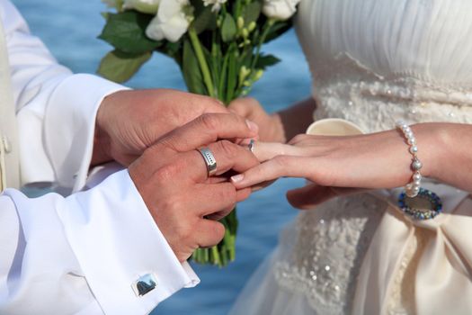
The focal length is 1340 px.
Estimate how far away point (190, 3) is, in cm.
124.1
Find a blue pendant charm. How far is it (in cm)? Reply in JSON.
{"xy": [423, 202], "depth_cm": 114.7}
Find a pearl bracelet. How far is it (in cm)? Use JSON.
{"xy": [415, 160], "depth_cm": 106.6}
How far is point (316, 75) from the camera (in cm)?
126.6
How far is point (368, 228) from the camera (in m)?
1.203
